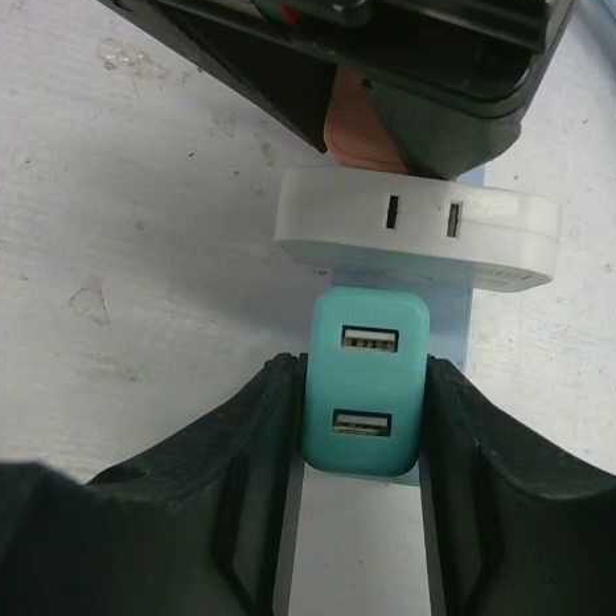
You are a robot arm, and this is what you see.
Would a gripper nudging the white plug near <413, 226> straight to the image's vertical midline push it left or right? -> left
If objects were handed over in order from the top of the image to the bottom, which of the white plug near <413, 226> or the teal USB plug near <366, 361> would be handed over last? -> the teal USB plug
If this photo were rotated 180 degrees, which would then sit nearer the bottom edge, the teal USB plug near <366, 361> or the white plug near <413, 226>? -> the white plug
